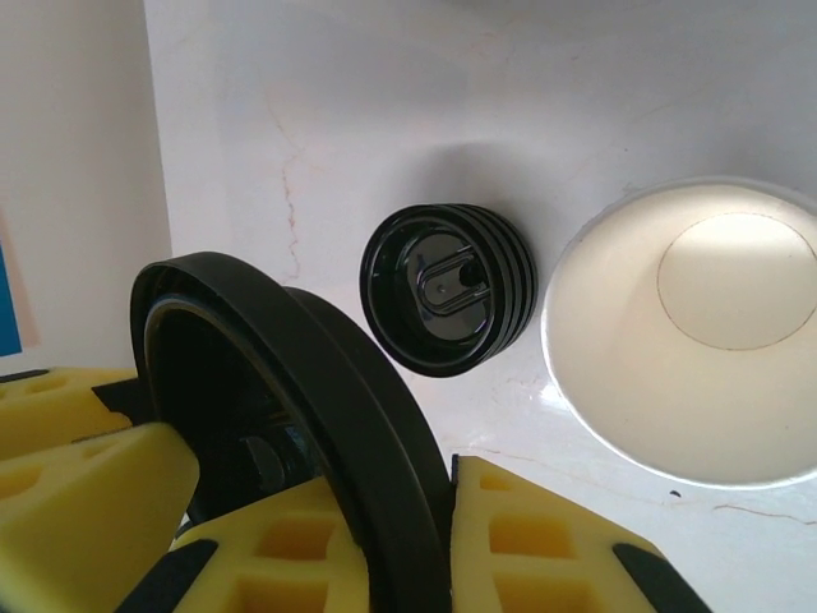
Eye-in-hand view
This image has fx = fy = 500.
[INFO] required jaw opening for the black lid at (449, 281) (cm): 10
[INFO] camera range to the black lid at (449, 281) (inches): 10
